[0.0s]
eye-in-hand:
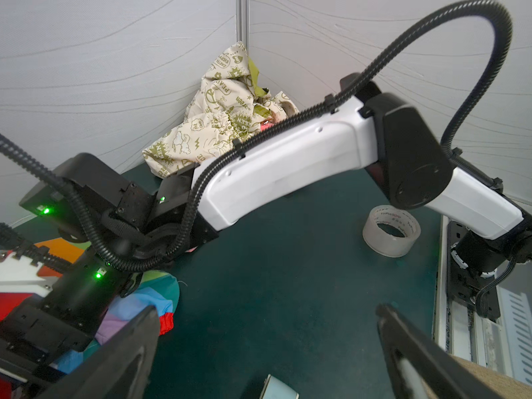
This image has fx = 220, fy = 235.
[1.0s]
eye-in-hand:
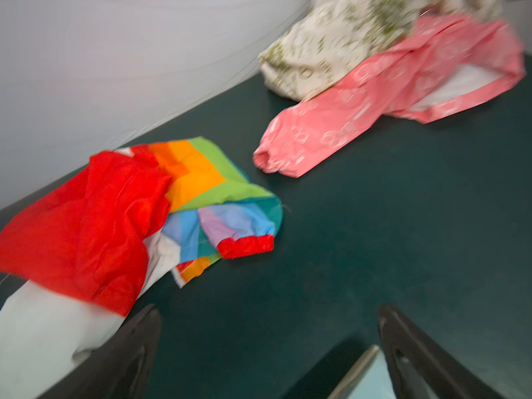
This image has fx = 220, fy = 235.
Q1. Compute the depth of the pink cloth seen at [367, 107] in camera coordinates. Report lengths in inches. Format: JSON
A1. {"estimate_in": 15.4}

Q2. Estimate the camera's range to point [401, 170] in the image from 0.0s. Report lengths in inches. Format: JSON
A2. {"estimate_in": 7.6}

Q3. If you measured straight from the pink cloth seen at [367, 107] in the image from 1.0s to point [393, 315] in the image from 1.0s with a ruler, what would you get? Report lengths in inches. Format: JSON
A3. {"estimate_in": 15.1}

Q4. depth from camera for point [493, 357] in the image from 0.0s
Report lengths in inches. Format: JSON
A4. {"estimate_in": 12.6}

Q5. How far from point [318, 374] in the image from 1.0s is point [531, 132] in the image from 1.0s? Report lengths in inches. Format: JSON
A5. {"estimate_in": 18.1}

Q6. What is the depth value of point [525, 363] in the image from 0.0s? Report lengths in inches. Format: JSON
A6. {"estimate_in": 12.4}

